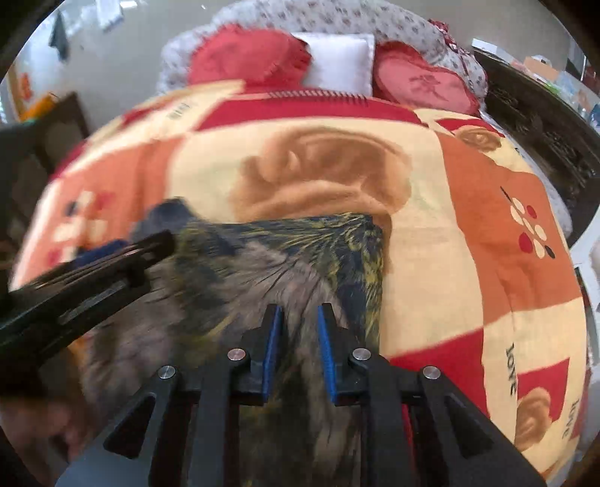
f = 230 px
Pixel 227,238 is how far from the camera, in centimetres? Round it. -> It's about 16cm away.
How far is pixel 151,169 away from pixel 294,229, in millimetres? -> Roughly 190mm.
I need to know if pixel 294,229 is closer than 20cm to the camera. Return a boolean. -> True
